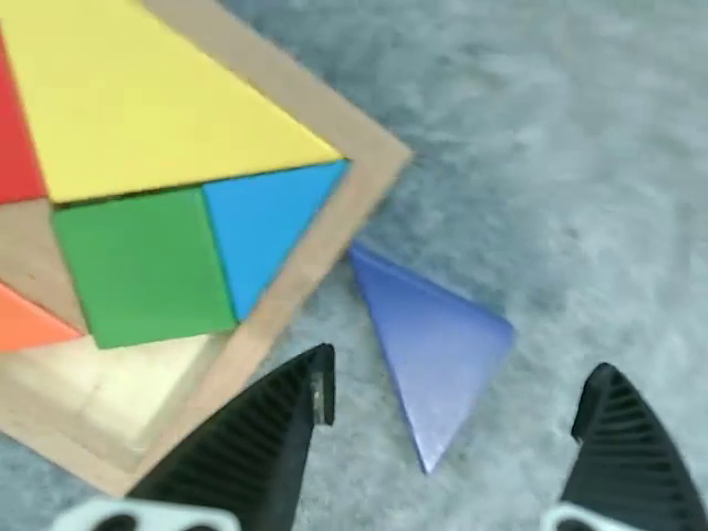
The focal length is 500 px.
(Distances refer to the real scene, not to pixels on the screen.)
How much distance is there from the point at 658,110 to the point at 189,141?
0.371 ft

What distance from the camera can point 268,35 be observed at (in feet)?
0.390

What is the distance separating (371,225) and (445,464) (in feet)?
0.235

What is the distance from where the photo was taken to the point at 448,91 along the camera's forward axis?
12.2 cm

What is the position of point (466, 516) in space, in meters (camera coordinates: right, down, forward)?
(0.029, 0.073, 0.146)

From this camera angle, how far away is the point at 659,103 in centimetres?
12.3

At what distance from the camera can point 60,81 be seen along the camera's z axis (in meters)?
0.111

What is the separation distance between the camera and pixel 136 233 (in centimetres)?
11.7

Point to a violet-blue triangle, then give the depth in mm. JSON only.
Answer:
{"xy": [437, 337], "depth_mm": 127}

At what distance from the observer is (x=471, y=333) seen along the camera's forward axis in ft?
0.420

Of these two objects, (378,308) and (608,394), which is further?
(378,308)

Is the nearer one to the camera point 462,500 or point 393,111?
point 393,111

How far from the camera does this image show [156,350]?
133mm

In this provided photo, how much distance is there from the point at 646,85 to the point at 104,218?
13.3cm

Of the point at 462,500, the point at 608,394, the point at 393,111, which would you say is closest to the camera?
the point at 608,394

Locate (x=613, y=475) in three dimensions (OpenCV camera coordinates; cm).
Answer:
(4.0, 3.4, 8.2)

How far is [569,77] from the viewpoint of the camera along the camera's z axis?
12.1 centimetres

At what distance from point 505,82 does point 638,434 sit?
83 mm
